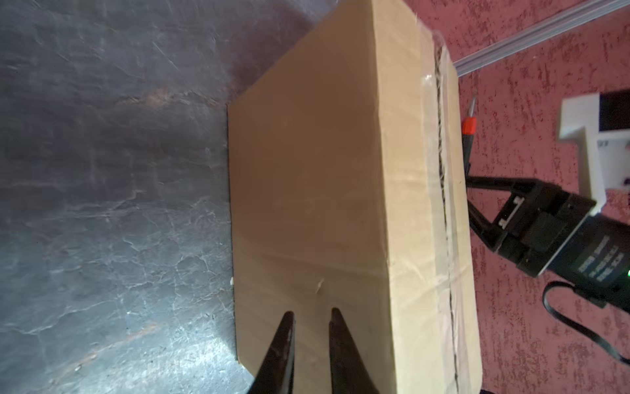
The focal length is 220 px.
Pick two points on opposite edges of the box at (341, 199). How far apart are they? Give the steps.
True size ≈ 19.4 cm
Edge pixels: (231, 204), (465, 194)
Size in pixels = √((465 − 231)² + (204 − 194)²) = 234 px
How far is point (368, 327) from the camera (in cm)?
10.0
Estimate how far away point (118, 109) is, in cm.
16.6
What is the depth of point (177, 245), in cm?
18.5
